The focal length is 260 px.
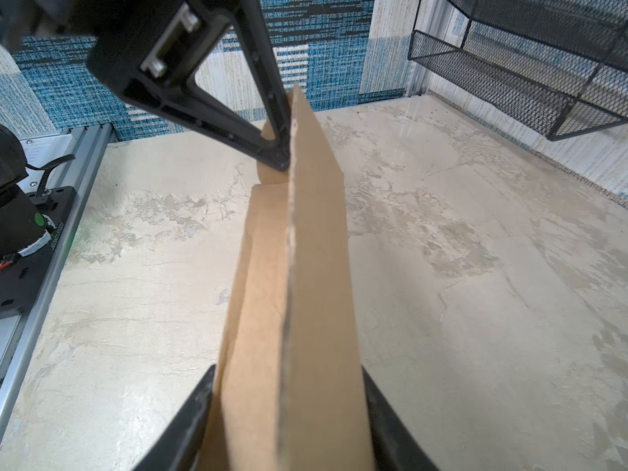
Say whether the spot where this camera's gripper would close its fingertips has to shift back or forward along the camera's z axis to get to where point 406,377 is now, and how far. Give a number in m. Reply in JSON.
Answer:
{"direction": "forward", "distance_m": 0.139}

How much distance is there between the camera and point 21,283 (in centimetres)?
25.0

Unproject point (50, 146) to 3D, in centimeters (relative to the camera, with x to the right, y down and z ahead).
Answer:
(-48.9, -15.5, 43.7)

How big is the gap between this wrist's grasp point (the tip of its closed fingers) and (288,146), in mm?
97

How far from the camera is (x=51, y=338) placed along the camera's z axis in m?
0.226

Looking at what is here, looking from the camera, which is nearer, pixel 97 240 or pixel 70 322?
pixel 70 322

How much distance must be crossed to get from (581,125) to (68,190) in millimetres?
694

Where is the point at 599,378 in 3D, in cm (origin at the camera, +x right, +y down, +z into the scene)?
(23.2, 11.0, 24.6)

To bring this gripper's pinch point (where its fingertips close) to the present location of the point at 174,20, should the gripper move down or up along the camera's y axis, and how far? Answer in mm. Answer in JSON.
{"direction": "up", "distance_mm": 120}

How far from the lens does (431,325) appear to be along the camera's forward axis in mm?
266

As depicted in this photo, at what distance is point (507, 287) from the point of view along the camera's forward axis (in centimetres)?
30.0

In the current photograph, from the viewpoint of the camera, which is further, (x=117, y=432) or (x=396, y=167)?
(x=396, y=167)

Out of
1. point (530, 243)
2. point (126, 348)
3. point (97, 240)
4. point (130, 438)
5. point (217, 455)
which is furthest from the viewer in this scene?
point (530, 243)

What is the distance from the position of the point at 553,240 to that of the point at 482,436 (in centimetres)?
25.0

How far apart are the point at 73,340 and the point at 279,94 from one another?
0.927ft

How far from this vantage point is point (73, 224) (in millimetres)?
324

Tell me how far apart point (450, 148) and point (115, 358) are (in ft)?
1.794

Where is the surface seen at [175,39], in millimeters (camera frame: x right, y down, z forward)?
(-53, -70, 94)

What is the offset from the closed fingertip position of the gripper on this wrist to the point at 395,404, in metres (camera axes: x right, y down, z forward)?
(0.074, 0.075, 0.125)

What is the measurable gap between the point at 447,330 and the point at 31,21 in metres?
0.315

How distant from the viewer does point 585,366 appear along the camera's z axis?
25.3 cm

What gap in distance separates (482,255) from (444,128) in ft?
0.992

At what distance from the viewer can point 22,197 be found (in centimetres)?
26.1

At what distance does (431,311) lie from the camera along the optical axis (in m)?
0.276

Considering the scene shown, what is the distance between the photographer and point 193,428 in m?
0.064

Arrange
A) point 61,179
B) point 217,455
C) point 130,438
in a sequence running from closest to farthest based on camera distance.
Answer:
point 217,455 < point 130,438 < point 61,179

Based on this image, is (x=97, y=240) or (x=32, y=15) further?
(x=97, y=240)
